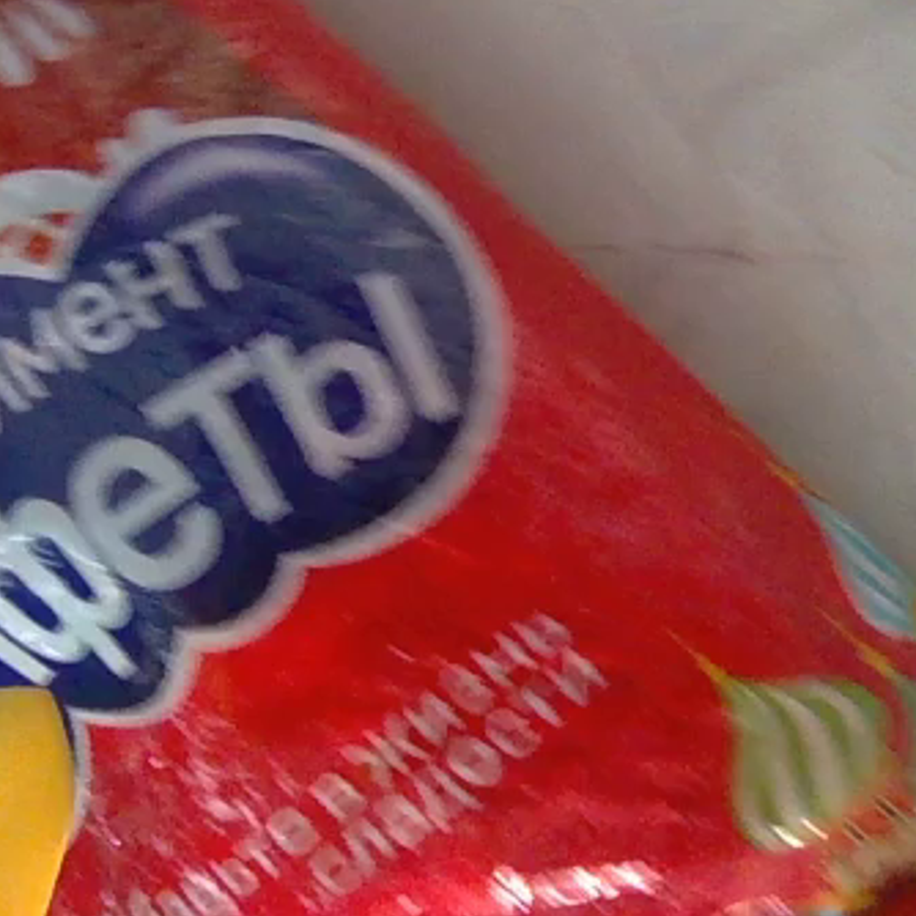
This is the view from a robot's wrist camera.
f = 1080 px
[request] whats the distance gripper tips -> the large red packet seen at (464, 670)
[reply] 1.0 inches.
